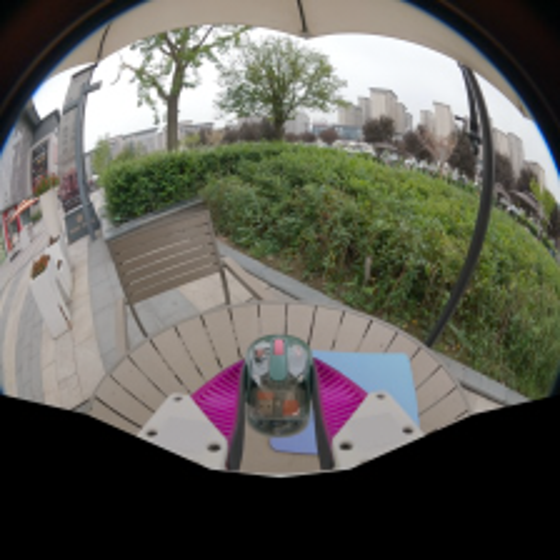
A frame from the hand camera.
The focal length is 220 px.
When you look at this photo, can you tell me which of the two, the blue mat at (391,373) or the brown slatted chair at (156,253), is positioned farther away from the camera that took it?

The brown slatted chair is the more distant one.

